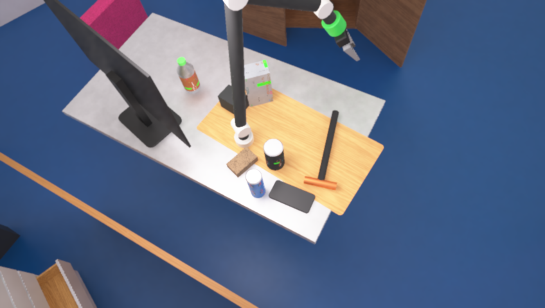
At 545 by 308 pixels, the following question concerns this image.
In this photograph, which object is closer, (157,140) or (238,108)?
(238,108)

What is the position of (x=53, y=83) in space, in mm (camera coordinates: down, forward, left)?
(-462, 2372, 1442)

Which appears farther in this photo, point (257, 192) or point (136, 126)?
point (136, 126)

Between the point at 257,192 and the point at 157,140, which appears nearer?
the point at 257,192

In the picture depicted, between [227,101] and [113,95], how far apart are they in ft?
1.663

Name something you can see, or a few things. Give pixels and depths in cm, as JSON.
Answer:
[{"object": "can", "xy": [255, 183], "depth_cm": 111.7}, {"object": "monitor", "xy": [125, 82], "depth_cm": 116.7}, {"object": "bottle", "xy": [187, 76], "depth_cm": 136.2}, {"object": "box", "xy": [258, 83], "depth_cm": 129.2}]

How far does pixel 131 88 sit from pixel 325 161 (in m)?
0.685

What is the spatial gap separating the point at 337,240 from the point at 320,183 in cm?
67.3

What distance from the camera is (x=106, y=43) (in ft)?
3.036

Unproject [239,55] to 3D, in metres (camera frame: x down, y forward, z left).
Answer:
(-0.257, 0.943, 0.086)

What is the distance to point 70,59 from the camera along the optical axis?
2457 mm

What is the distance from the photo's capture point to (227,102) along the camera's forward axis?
134.5 cm

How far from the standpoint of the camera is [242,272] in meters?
1.746

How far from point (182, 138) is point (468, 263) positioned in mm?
1433

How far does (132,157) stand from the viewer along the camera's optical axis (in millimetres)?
2078

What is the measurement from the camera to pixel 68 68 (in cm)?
242.4

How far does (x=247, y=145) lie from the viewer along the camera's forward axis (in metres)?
1.311

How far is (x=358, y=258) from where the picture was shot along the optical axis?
173.6 centimetres
